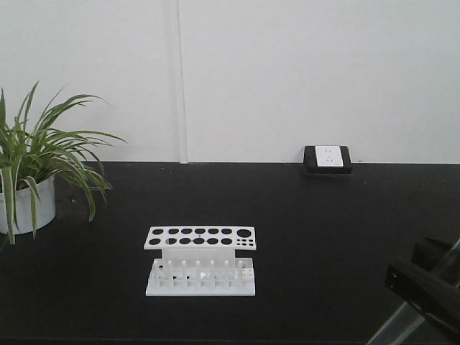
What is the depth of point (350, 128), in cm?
119.6
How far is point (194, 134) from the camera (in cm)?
121.4
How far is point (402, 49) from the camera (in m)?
1.091
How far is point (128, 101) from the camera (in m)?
1.173
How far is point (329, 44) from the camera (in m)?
1.087
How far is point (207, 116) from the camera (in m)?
1.189
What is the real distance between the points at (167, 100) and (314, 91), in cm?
47.9
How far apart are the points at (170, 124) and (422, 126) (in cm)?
84.8
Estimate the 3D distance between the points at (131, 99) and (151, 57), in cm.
15.2
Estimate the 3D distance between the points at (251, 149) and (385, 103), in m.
0.464
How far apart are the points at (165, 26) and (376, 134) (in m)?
0.776
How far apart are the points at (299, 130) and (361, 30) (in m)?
0.354
